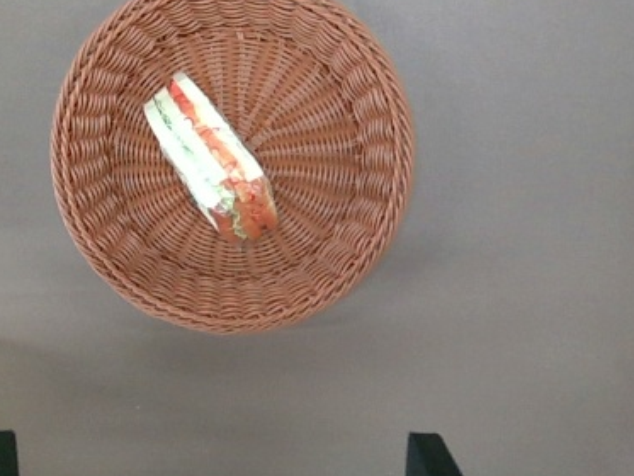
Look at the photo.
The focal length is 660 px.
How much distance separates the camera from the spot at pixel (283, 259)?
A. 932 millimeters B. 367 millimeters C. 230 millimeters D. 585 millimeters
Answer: D. 585 millimeters
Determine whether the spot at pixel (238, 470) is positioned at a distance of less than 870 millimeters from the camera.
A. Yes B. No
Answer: A. Yes
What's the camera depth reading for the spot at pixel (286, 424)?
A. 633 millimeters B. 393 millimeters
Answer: A. 633 millimeters
